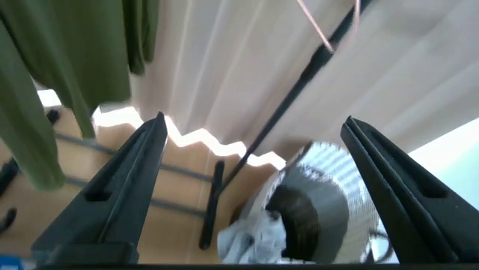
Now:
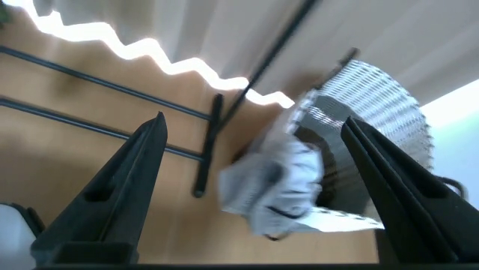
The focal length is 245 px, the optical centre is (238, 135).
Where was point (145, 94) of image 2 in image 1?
[162, 164]
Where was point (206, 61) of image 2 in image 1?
[211, 131]
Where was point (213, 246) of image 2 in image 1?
out of view
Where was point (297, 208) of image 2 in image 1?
[270, 262]
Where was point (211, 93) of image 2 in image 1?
[214, 160]
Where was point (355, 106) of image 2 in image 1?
[328, 172]
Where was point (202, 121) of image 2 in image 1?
[207, 185]
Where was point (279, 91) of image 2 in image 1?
[272, 151]
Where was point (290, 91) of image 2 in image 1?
[281, 152]
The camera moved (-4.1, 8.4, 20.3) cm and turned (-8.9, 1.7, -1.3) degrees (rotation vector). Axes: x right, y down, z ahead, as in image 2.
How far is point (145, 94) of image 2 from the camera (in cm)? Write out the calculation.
Match in image 1: (162, 164)
Lens distortion: small
With the camera's turn undone = (162, 164) rotated by (8.9, -1.7, 1.3) degrees = (154, 124)
Disparity in y = 124 − 94 = 30 px
Pixels from centre = 124 − 135 = -11 px
Depth = (focal length × move down − pixels from centre × move ahead) / disparity = (245 × 8.4 − (-11) × 20.3) / 30 = (2058 − (-223.3)) / 30 = 2281.3 / 30 = 76.0 cm
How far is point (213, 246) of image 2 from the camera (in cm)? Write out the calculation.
Match in image 1: out of view, so can't triangulate
Estimated depth ≈ 70.9 cm
